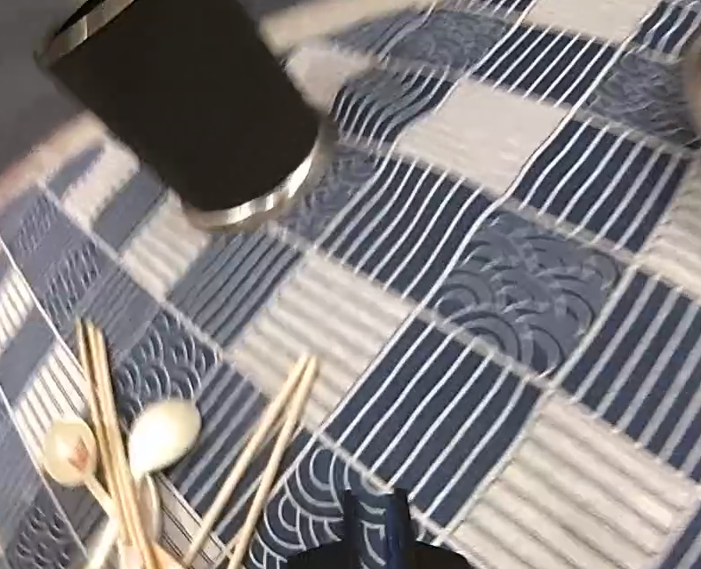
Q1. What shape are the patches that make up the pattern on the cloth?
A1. Squares and rectangles

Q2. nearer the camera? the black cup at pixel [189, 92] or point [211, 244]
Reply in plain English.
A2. Of the black cup at pixel [189, 92] and point [211, 244], the camera is closer to the black cup at pixel [189, 92].

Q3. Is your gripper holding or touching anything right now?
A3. No, the gripper's jaws look empty above the cloth.

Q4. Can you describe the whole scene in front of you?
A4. A patchwork-patterned cloth in navy, grey-blue and cream covers the surface. A black cup with a shiny metallic rim is at the upper left, and pale spoons and thin light-coloured sticks that look like chopsticks are at the lower left. Your dark gripper is visible at the bottom edge.

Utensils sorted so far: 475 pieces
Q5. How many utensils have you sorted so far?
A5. 475 pieces

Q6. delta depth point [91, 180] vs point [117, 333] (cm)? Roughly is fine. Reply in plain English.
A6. Point [91, 180] is farther from the camera than point [117, 333] by 13 cm.

